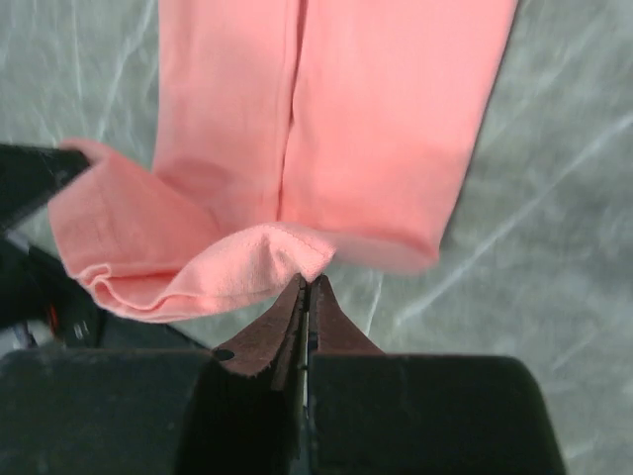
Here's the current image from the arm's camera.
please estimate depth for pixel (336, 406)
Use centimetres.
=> 3 centimetres.
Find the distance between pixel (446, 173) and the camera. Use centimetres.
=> 22 centimetres.
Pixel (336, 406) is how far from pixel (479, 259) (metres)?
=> 0.22 metres.
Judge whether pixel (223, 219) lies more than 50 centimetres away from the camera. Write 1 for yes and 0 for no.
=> 0
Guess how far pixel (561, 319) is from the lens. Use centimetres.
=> 22 centimetres.
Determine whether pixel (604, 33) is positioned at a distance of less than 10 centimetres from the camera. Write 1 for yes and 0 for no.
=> 0
